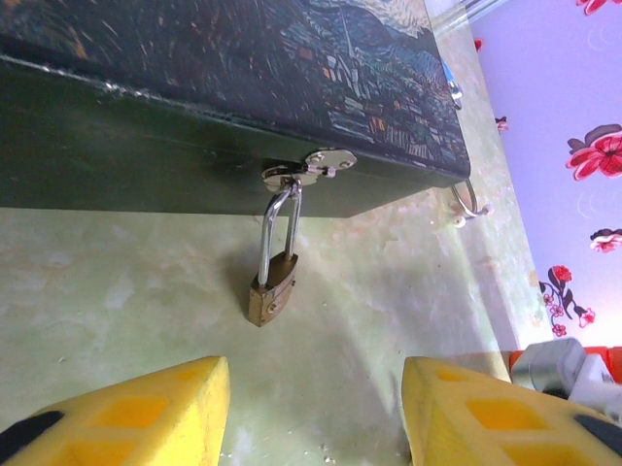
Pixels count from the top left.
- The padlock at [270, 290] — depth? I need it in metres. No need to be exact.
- Approx. 0.17 metres
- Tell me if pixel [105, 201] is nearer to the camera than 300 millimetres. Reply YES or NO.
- YES
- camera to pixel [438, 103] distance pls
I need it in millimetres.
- Approx. 205 millimetres
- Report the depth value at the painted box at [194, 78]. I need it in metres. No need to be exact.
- Approx. 0.09 metres
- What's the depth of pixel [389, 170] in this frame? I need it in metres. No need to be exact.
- Approx. 0.16 metres
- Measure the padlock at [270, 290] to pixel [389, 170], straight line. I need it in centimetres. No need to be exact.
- Approx. 7 centimetres
